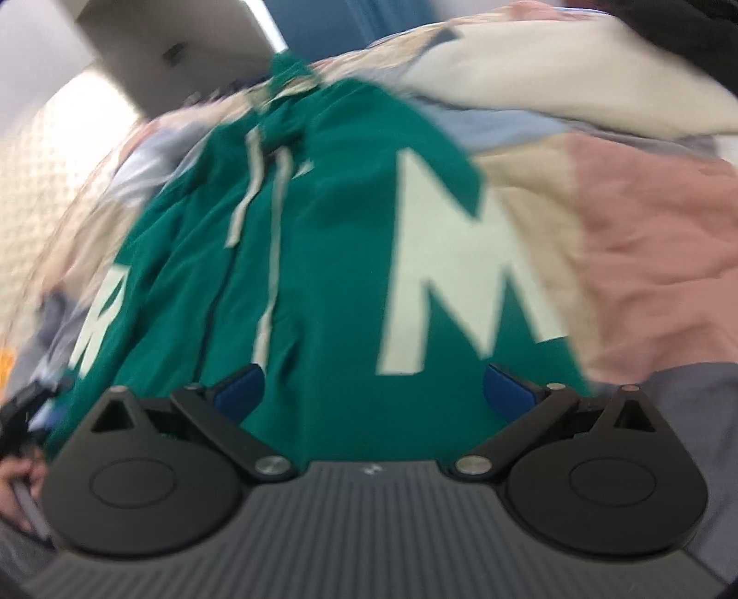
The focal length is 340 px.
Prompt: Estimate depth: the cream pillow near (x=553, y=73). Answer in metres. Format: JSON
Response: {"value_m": 0.268}

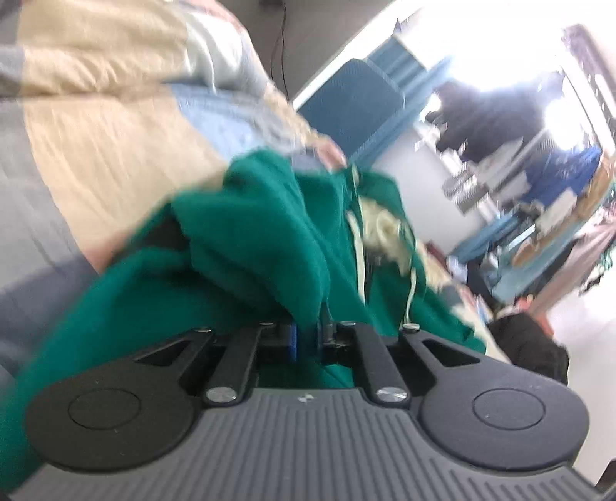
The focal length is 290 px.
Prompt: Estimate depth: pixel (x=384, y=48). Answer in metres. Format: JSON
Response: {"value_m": 1.763}

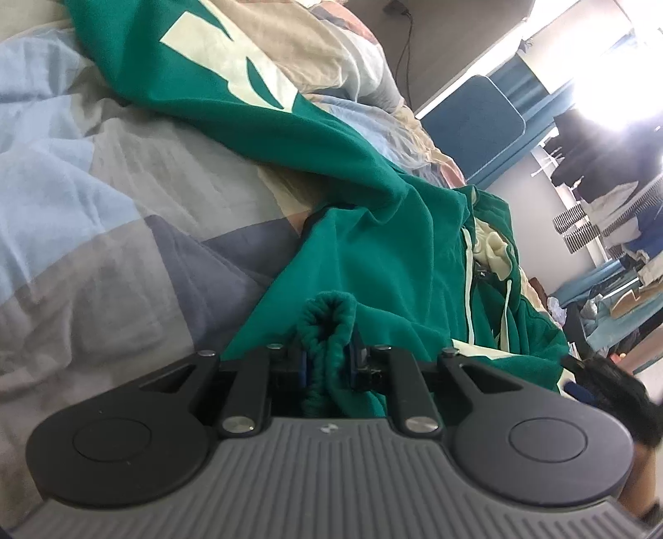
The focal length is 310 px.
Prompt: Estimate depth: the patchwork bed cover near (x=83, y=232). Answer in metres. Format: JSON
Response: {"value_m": 0.118}

